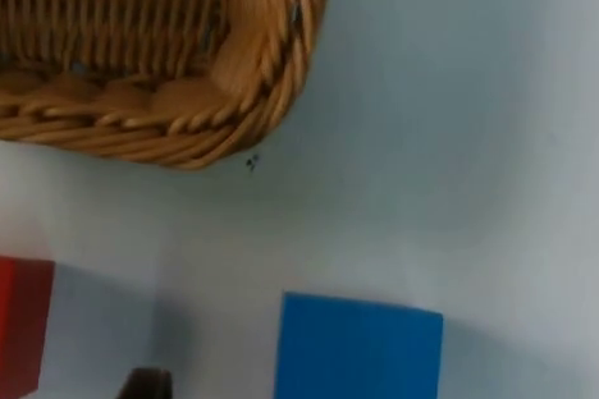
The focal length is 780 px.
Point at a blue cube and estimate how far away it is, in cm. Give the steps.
Position in the image: (356, 384)
Edges: (275, 376), (437, 396)
Size in pixels = √((437 − 275)² + (396 − 376)²) = 163 px
True size ≈ 4.8 cm
Depth = focal length × true size ÷ size in pixels = 780 × 4.8 ÷ 163 = 23.0 cm
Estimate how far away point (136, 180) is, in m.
0.296
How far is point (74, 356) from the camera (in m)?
0.293
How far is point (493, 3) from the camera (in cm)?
28.9
